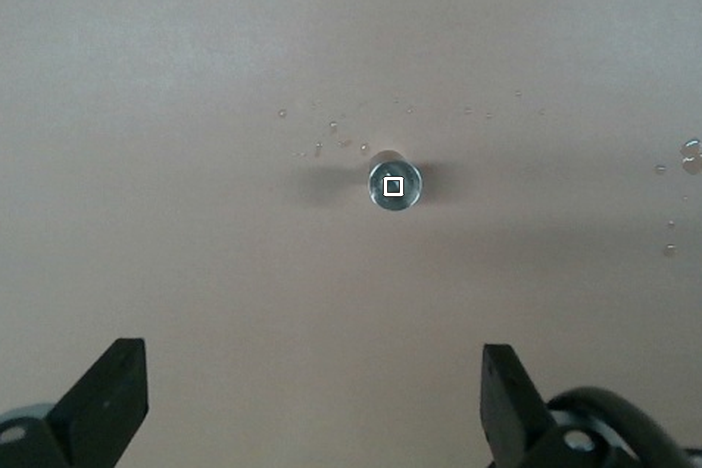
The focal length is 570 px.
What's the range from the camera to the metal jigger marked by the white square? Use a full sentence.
By my estimate, the metal jigger marked by the white square is 592 mm from the camera.
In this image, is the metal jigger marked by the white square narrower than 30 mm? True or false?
False
